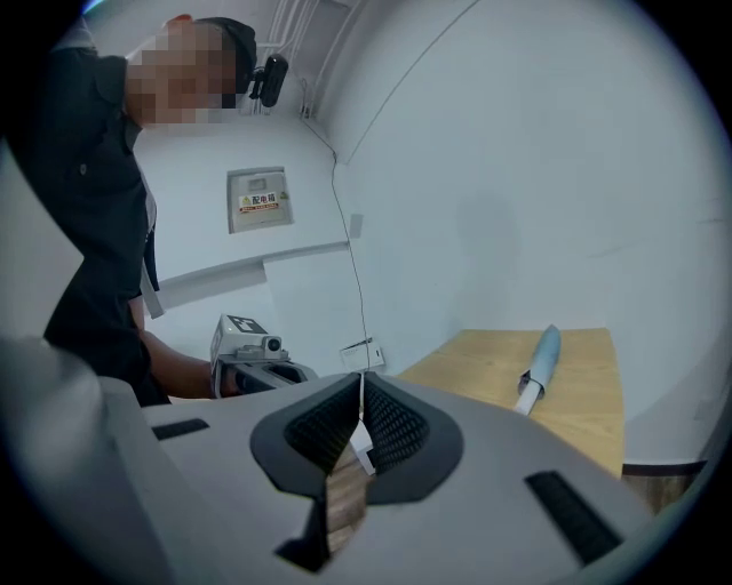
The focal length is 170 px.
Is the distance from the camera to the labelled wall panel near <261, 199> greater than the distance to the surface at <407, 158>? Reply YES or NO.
YES.
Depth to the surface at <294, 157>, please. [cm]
Approx. 123.9 cm.
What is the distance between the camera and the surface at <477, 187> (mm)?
Approx. 564 mm.
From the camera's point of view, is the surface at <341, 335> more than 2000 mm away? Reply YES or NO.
NO.
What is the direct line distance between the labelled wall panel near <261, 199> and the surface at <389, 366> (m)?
Approx. 1.703 m.
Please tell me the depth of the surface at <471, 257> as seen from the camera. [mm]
Approx. 673 mm.
